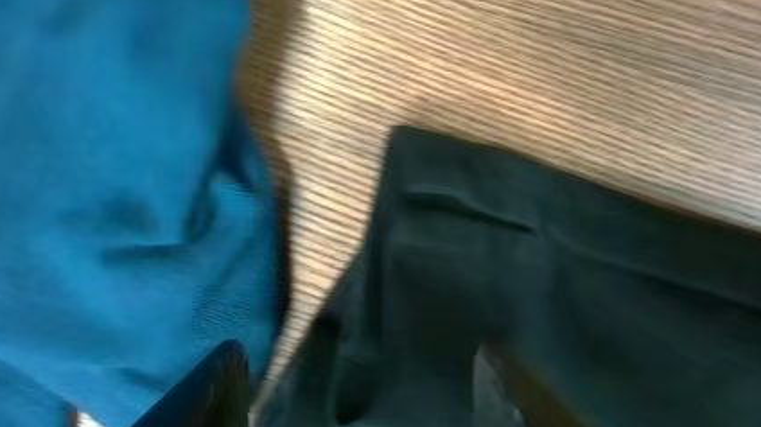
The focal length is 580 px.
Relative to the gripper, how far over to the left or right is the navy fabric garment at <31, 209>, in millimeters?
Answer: 88 mm to the left, approximately.
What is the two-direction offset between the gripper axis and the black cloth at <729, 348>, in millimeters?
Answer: Move 104 mm to the right and 47 mm down.
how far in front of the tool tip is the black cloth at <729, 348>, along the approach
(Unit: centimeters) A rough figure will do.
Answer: That'd be 5 cm.
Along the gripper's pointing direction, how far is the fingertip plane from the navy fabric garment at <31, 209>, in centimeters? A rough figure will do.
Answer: Still 6 cm.
